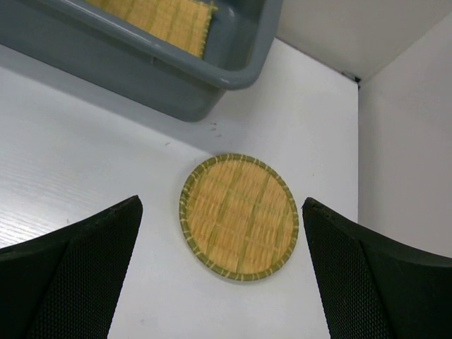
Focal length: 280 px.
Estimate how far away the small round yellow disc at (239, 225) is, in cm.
39.3
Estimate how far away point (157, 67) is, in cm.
31.3
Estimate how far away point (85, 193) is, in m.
0.329
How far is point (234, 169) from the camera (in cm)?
41.0
